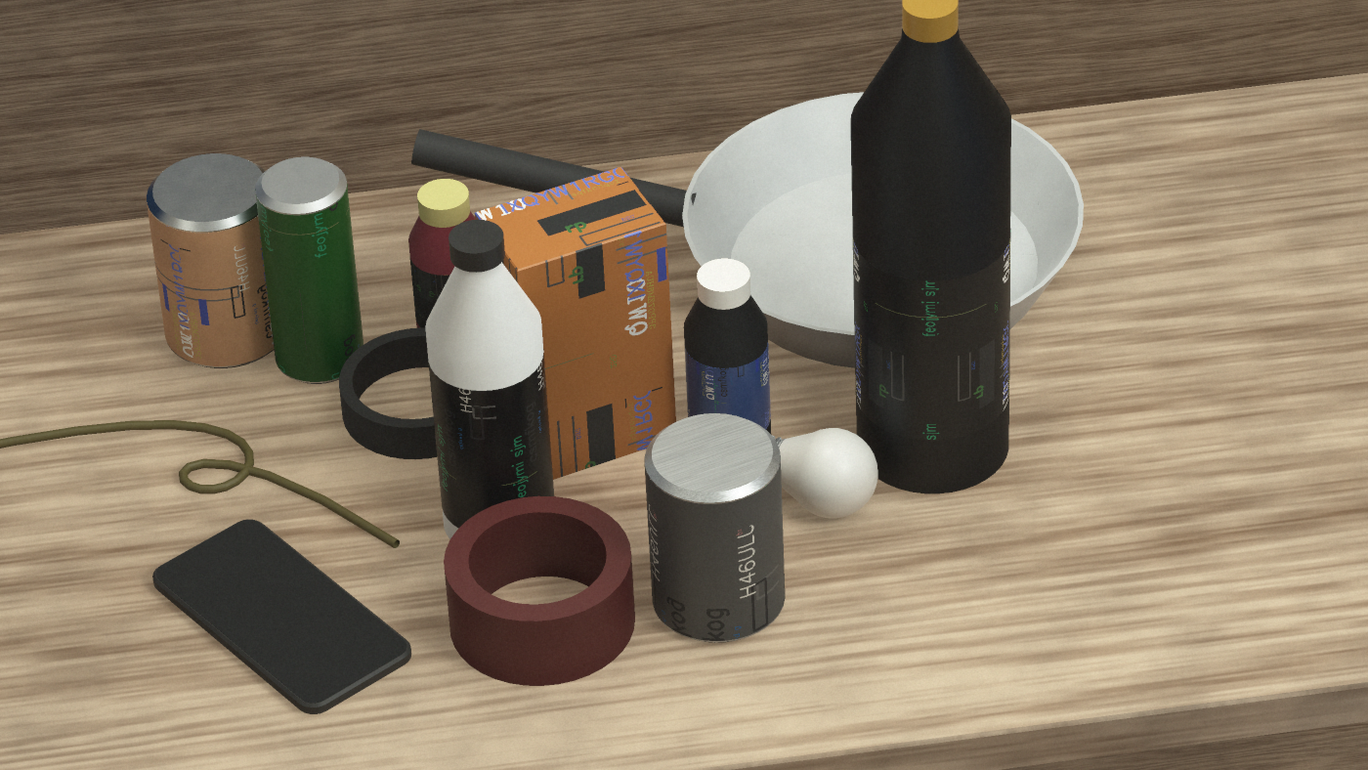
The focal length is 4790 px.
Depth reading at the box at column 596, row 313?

2.70 m.

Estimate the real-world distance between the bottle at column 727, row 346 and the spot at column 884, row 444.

0.11 m.

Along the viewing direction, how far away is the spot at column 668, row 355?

2.74 m.

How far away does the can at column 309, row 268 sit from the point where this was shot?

2.77 m.

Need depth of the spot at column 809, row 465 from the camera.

2.69 m.

